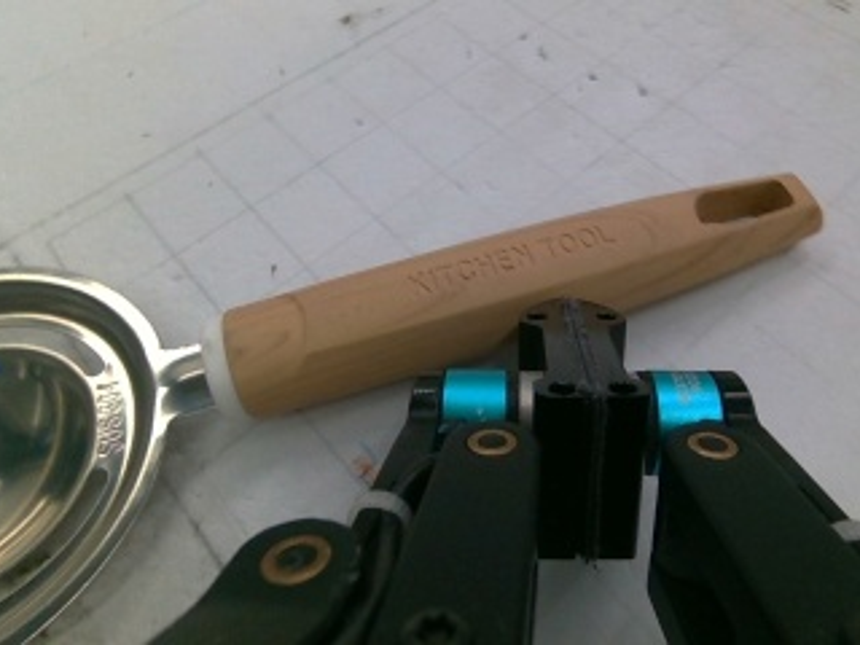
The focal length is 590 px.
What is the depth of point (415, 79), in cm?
15.8
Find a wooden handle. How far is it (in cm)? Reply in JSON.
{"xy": [404, 318], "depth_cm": 10.5}
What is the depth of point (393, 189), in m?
0.139
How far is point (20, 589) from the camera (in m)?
0.097
